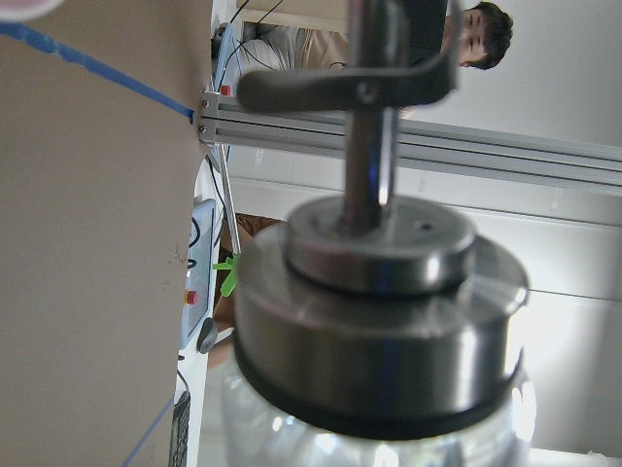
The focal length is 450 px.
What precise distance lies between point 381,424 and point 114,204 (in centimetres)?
31.0

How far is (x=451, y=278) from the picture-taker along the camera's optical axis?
0.615 ft

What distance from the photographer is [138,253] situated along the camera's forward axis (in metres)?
0.455

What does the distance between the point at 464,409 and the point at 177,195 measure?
0.454 meters

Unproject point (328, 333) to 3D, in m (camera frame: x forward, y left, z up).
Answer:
(0.162, -0.006, -0.036)

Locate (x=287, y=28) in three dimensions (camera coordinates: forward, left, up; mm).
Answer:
(1545, 86, 699)

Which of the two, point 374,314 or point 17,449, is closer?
point 374,314

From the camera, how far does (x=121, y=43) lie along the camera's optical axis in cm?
36.3

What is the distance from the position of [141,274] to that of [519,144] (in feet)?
1.604

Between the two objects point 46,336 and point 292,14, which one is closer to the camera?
point 46,336

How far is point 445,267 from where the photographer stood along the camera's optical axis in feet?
0.602

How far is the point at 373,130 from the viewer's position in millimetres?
176

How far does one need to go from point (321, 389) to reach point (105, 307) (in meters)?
0.293

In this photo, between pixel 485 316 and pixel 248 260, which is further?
pixel 248 260

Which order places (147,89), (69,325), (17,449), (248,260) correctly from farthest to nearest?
(147,89) → (69,325) → (17,449) → (248,260)

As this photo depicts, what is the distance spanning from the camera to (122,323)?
0.438 metres

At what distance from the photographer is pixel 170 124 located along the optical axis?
19.67 inches

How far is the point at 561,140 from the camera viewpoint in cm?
58.4

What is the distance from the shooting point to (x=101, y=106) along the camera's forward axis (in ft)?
1.128

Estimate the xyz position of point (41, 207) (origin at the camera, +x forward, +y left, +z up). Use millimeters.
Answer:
(285, 172, 15)

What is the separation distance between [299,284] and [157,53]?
0.352m

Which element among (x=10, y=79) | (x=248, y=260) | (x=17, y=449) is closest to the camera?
(x=248, y=260)

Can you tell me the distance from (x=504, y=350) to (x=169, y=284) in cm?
46.2
